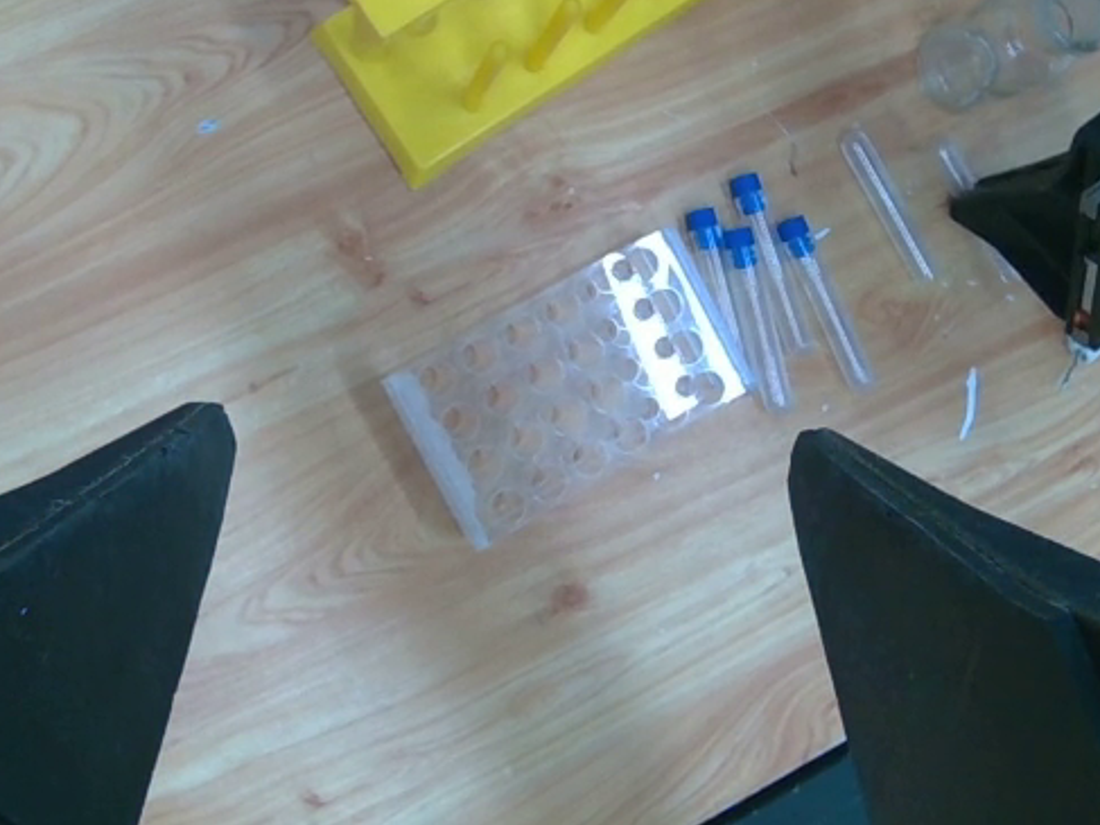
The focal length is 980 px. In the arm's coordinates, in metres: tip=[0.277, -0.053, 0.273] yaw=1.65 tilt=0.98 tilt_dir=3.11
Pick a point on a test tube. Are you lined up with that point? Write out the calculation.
Test tube: at (793, 231)
Where the gripper would land if lowered vertically: (411, 417)
Gap right in the picture: about 0.168 m
Gap up in the picture: about 0.084 m
Picture right, in the arm's axes = (cos(yaw), sin(yaw)) = (cos(1.65), sin(1.65)) = (-0.079, 0.997)
Picture up, in the arm's axes = (-sin(yaw), cos(yaw)) = (-0.997, -0.079)
Move = gap right * picture right + gap up * picture up = 0.168 * (-0.079, 0.997) + 0.084 * (-0.997, -0.079) = (-0.097, 0.161) m
Target = tip + move = (0.277, -0.053) + (-0.097, 0.161) = (0.180, 0.108) m
Length of the move = sqrt((-0.097)^2 + 0.161^2) = 0.188 m
Lined up (within 0.02 m)? 0.188 >= 0.02, so no
